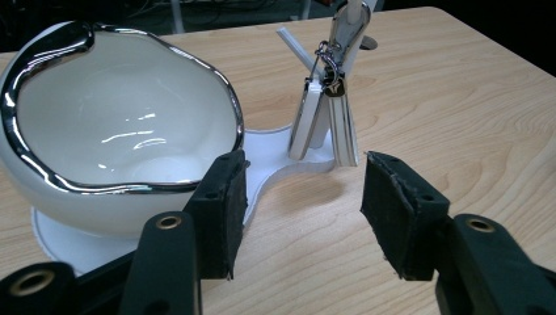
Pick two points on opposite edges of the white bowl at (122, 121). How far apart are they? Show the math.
Actual size: about 12.9 cm
Edges: (31, 203), (177, 49)
Apparent size = sqrt((177 - 31)^2 + (203 - 49)^2) = 212 px
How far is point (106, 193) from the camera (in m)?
0.134
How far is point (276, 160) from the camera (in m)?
0.257
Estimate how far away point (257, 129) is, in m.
0.298
